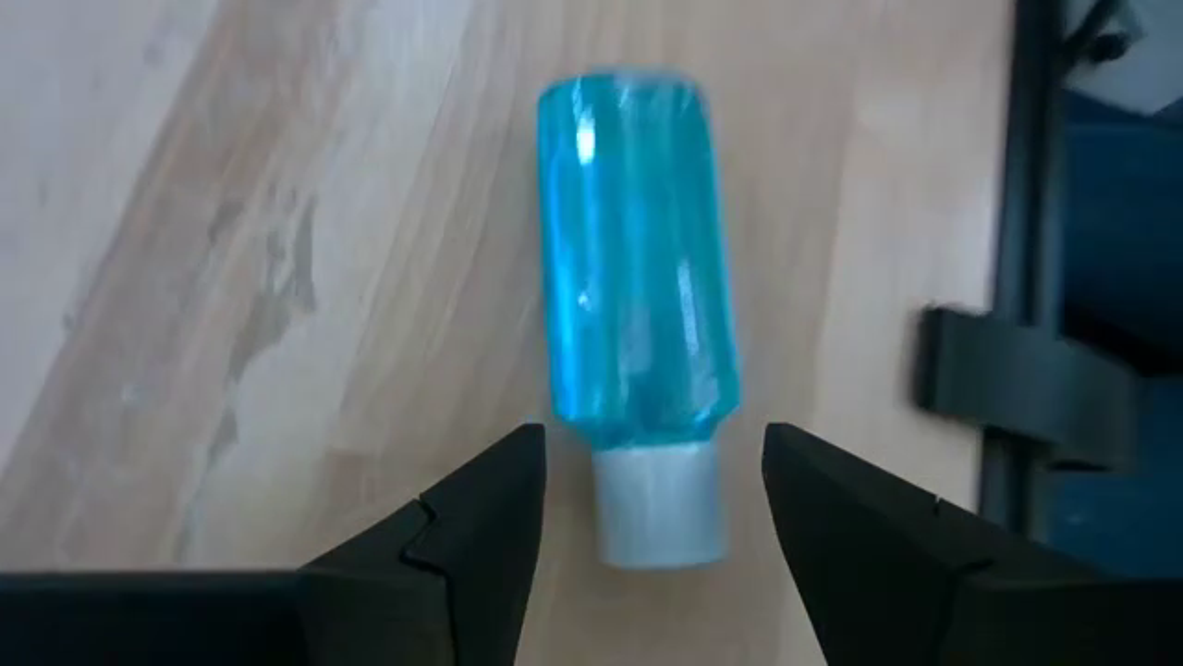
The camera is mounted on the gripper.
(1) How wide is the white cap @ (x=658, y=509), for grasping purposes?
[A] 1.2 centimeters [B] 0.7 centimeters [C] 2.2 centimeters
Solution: [C]
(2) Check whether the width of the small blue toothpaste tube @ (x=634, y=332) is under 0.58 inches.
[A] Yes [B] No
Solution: [B]
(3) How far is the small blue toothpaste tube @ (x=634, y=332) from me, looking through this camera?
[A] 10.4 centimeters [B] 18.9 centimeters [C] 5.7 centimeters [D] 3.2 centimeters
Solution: [A]
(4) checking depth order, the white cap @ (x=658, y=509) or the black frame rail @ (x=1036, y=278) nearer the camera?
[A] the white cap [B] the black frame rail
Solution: [A]
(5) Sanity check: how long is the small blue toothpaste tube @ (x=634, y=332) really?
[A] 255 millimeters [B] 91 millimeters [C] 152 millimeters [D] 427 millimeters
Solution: [B]
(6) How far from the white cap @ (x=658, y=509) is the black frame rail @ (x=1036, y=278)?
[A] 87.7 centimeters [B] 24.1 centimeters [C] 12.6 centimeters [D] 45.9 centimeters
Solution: [C]
